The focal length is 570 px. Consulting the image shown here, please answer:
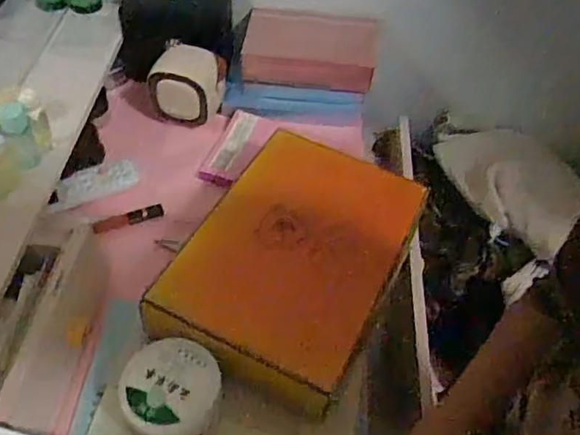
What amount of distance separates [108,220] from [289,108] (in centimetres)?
31.3

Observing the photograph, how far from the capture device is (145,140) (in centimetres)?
80.6

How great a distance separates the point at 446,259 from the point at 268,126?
1.056 ft

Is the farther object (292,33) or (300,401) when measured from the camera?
(292,33)

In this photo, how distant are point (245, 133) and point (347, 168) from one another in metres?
0.200

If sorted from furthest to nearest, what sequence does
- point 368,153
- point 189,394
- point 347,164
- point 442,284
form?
1. point 368,153
2. point 442,284
3. point 347,164
4. point 189,394

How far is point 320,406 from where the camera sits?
536mm

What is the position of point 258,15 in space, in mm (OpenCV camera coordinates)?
(-46, -296, 842)

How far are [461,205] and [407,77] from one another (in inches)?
8.38

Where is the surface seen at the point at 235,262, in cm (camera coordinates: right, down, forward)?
(-5.8, 4.9, 61.8)

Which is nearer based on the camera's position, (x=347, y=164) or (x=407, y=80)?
(x=347, y=164)

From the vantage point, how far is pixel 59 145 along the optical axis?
2.267 ft

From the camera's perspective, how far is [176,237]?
2.365 feet

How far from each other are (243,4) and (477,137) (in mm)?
436

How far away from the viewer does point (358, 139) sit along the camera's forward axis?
2.955ft

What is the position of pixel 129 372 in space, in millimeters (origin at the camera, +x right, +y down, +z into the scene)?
(-150, 145, 536)

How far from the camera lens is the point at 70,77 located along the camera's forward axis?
29.64 inches

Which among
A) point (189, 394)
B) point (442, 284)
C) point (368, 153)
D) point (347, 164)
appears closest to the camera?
point (189, 394)

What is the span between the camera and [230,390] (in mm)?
534

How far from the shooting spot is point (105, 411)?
564 millimetres

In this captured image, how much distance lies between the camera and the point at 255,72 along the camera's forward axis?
83.9 centimetres

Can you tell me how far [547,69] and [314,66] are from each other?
0.366 meters

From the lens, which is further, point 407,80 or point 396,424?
point 407,80
